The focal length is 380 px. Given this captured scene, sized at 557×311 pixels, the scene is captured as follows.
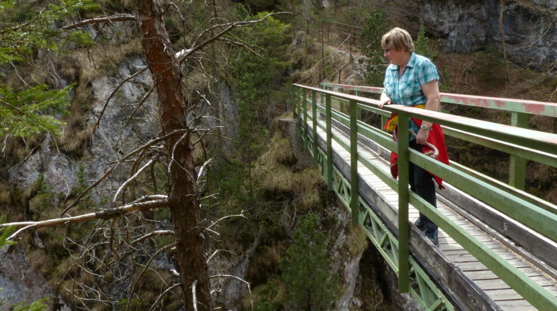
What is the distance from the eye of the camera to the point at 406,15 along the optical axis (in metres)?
17.3

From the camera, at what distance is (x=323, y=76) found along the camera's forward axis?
13.3m

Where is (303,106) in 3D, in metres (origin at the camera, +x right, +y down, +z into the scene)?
(0.60, -1.16, 8.88)

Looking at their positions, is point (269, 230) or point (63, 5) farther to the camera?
point (269, 230)

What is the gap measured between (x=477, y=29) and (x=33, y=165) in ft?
59.7

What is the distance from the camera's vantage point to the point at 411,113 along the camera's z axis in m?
2.38

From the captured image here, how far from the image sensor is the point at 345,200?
201 inches

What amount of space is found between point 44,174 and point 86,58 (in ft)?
12.8

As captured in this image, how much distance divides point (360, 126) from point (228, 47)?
770 centimetres

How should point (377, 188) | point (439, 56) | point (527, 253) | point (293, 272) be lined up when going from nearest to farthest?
point (527, 253), point (377, 188), point (293, 272), point (439, 56)

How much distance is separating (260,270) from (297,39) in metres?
8.92

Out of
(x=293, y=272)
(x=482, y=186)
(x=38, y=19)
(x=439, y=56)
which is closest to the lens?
(x=482, y=186)

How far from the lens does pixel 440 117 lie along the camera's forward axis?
1981 millimetres

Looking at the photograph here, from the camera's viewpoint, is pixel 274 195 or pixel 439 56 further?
pixel 439 56

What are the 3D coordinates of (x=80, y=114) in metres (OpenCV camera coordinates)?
(-6.32, -1.30, 12.01)

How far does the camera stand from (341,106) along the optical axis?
8.59 metres

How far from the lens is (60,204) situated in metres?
11.3

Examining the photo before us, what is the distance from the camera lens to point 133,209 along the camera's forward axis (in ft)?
10.5

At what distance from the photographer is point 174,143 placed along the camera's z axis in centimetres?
345

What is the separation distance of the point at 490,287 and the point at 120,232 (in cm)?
321

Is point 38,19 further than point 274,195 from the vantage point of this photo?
No

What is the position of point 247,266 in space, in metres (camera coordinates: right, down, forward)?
(-0.86, 3.10, 10.44)

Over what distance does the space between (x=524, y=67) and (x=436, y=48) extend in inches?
140
